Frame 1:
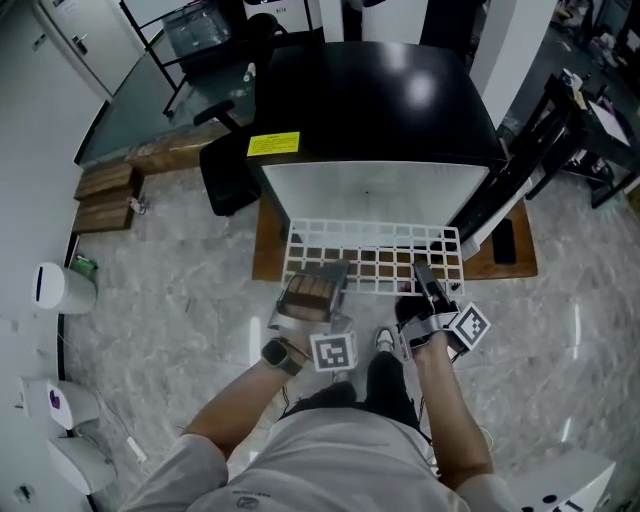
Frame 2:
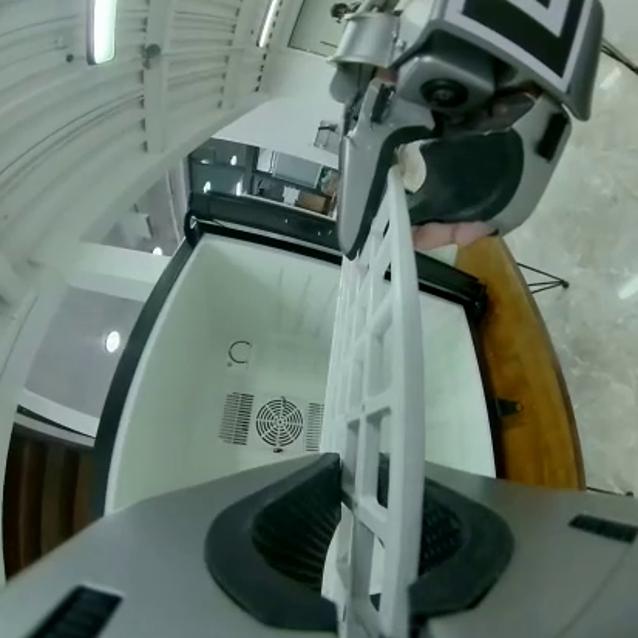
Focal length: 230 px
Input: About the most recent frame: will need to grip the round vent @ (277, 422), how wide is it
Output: 84 millimetres
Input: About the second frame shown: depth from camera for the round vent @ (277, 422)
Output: 399 millimetres
